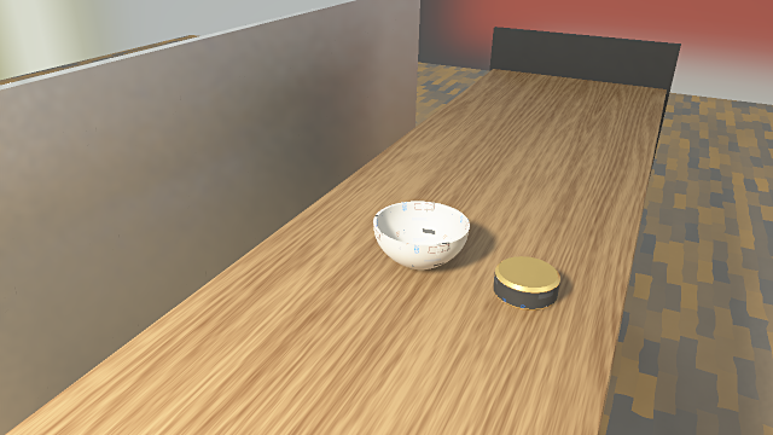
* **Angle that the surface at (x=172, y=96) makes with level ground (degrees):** 90 deg
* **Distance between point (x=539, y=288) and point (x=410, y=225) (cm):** 23.3 cm
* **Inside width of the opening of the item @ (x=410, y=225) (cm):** 12.9 cm
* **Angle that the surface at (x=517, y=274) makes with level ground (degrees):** 0 deg
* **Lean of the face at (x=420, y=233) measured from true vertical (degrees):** 44 deg
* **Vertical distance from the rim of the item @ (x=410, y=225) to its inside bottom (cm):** 6.0 cm
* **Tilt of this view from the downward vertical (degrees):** 63 deg
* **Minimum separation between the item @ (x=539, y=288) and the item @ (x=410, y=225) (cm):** 5.3 cm
